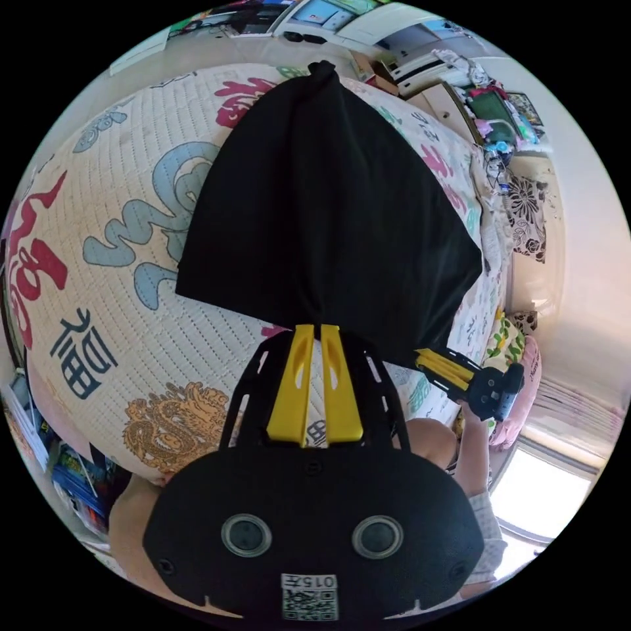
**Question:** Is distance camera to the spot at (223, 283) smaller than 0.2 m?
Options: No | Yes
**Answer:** Yes

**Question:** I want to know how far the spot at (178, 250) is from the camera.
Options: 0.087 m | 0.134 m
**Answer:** 0.134 m

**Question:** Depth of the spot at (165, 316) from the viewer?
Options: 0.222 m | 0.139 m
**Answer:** 0.139 m

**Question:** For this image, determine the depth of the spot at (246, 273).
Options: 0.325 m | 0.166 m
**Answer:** 0.166 m

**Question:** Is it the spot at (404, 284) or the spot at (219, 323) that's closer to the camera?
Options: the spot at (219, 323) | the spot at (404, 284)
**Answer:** the spot at (219, 323)

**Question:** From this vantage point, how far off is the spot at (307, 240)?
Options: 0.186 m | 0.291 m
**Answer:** 0.186 m

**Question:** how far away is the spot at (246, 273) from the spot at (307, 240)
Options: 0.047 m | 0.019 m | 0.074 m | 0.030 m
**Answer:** 0.074 m

